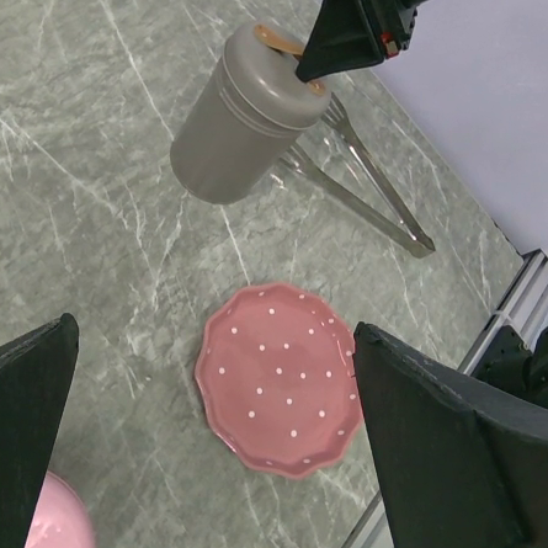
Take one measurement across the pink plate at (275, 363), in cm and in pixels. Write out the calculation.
Physical span ≈ 19.1 cm
Opposite edges: (266, 285), (288, 476)
Span in pixels = sqrt((288 - 266)^2 + (476 - 285)^2) = 192 px
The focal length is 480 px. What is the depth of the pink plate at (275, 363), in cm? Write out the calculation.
Depth = focal length * physical span / span in pixels = 480 * 19.1 / 192 = 47.8 cm
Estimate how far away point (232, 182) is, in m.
0.514
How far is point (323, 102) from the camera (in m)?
0.430
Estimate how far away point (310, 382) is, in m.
0.515
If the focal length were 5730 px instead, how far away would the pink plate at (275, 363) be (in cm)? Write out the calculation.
Depth = focal length * physical span / span in pixels = 5730 * 19.1 / 192 = 570.0 cm
